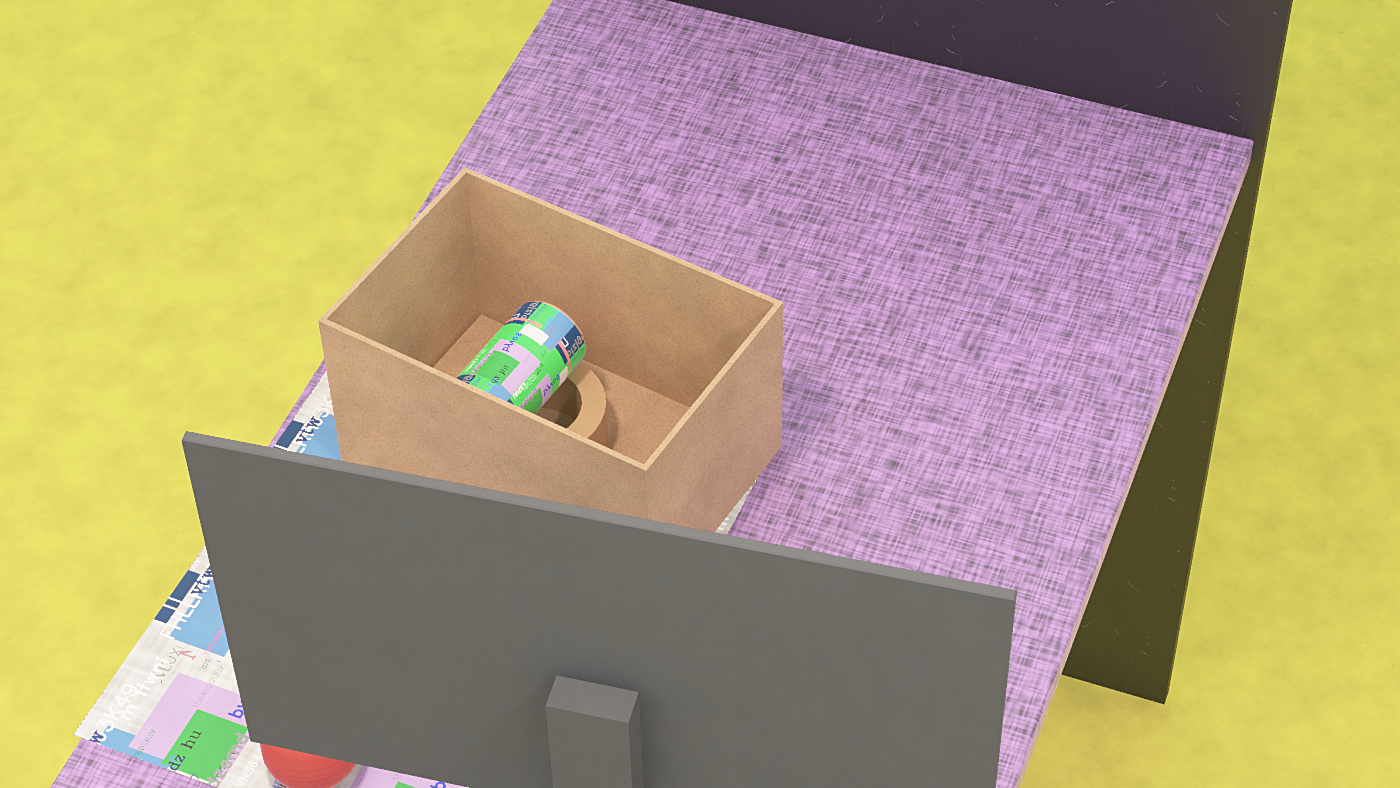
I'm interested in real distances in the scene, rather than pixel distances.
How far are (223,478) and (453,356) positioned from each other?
64.1 cm

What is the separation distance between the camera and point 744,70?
264.9cm

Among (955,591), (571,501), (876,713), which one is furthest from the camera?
(571,501)

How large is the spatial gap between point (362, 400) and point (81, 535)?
49.43 inches

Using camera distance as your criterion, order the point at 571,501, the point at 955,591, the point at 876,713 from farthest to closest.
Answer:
the point at 571,501 > the point at 876,713 > the point at 955,591

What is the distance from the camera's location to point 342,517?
1775 mm

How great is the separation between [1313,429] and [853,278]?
3.931 feet

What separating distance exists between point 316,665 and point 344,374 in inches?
15.24

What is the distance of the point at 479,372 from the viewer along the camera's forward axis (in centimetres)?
223.7

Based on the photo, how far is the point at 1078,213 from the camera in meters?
2.52

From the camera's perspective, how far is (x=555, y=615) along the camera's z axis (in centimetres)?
179.4

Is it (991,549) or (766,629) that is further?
(991,549)

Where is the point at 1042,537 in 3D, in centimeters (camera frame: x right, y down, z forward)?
(27.3, 11.4, 227.0)

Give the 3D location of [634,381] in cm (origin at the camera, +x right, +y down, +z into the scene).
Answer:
(-5.5, -1.0, 238.2)

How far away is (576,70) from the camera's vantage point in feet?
8.70

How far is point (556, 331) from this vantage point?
2274 millimetres

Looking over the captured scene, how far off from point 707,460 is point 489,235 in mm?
299

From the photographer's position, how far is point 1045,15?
2560 mm

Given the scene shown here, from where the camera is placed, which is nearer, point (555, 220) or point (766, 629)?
point (766, 629)

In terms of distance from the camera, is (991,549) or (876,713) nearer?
(876,713)

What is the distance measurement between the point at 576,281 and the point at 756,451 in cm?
20.6

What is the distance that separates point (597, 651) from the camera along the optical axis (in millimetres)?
1811

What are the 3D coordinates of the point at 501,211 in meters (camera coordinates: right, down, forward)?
(-0.162, -0.149, 2.324)
